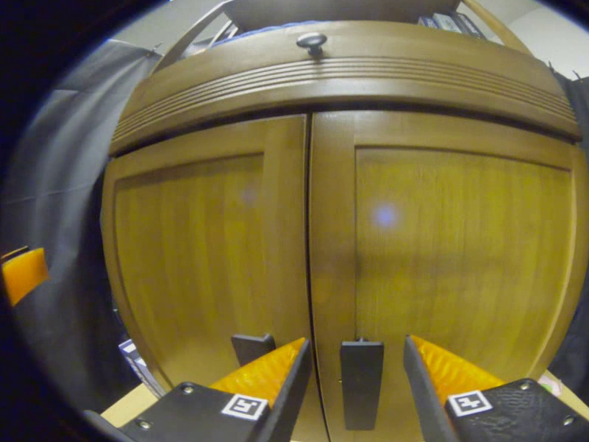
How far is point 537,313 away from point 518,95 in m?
0.242

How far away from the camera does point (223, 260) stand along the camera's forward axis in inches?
7.21

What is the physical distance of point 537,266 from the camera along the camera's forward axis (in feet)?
0.367

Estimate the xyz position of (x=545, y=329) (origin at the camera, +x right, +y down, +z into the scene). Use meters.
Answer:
(0.251, 0.124, 0.107)

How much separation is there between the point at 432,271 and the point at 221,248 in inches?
6.42

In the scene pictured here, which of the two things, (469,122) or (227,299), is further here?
(227,299)

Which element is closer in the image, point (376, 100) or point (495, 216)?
point (495, 216)

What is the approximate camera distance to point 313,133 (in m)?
0.159

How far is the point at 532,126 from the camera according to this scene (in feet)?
0.361

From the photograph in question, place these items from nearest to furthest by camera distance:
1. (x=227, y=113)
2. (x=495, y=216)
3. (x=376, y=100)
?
1. (x=495, y=216)
2. (x=376, y=100)
3. (x=227, y=113)

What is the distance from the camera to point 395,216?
14.6 cm

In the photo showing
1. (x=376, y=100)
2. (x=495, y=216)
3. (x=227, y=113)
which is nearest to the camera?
(x=495, y=216)

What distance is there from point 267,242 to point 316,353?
11.2 centimetres

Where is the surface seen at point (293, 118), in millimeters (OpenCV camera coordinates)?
(-6, -88, 164)

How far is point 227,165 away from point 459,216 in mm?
180

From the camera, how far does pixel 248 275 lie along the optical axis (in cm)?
17.8

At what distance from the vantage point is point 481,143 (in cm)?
12.4

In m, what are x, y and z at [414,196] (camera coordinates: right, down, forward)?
(0.080, -0.020, 0.142)

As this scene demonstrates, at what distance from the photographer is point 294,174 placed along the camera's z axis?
163 mm

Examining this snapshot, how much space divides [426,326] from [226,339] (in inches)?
7.11

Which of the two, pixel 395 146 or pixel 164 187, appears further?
pixel 164 187

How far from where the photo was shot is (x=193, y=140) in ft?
0.616

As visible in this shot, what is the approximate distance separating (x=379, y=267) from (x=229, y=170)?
0.462 ft
